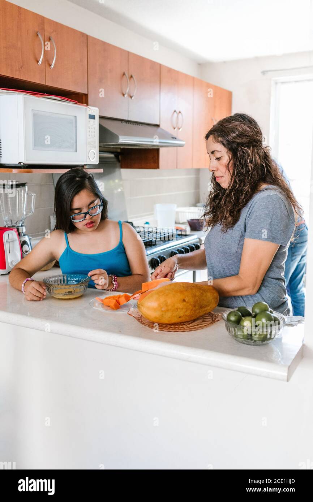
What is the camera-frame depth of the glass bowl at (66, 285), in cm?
165.6
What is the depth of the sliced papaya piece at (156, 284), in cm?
148.8
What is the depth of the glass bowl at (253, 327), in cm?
117.7
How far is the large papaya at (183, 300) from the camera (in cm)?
130.5
